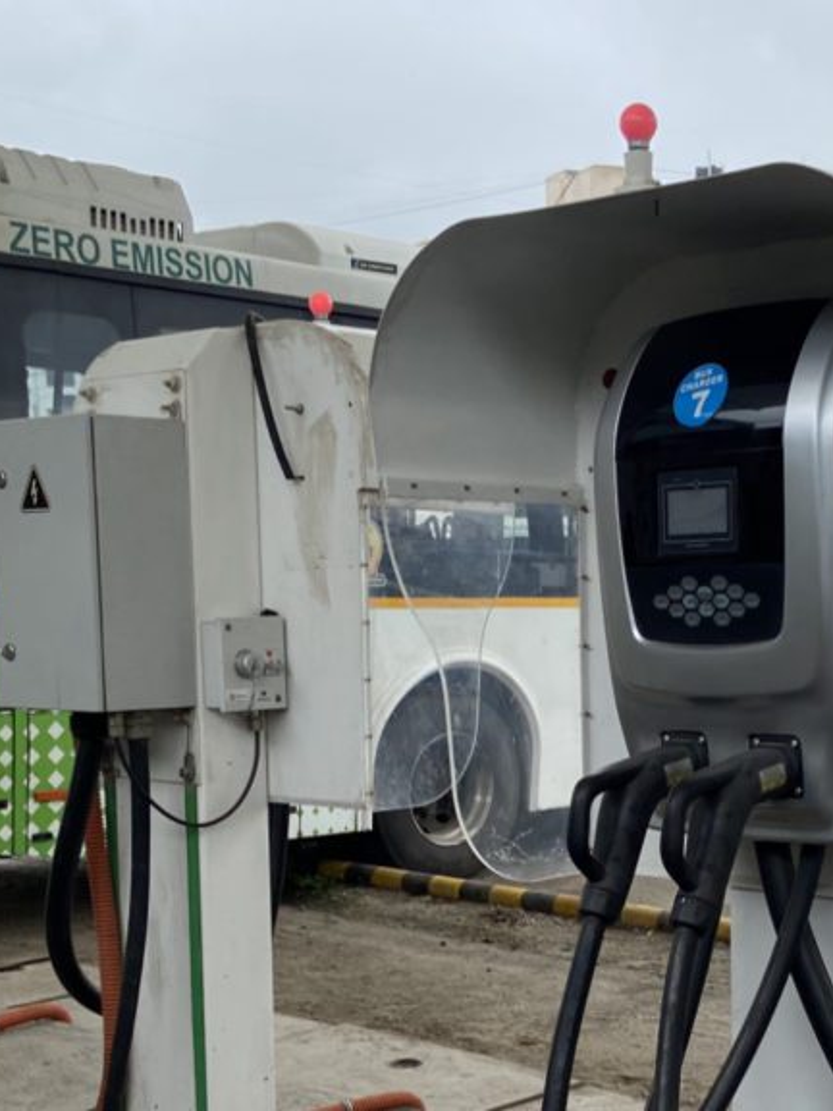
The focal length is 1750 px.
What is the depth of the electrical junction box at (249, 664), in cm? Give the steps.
Opposite edges: (245, 615), (245, 714)
Actual size ≈ 21.8 cm
Size in pixels = 714 - 615 = 99 px
Depth = focal length · actual size / size in pixels = 1750 · 21.8 / 99 = 385.4 cm
